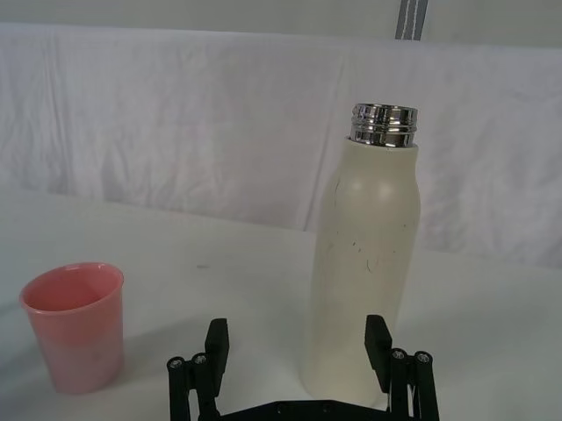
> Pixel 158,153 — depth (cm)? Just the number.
67.3
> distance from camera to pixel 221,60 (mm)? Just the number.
586
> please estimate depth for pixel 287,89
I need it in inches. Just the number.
22.7
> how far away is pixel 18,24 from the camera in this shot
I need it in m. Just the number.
0.652
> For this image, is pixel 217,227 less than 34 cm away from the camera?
No
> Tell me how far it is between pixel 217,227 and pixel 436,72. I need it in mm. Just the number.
422
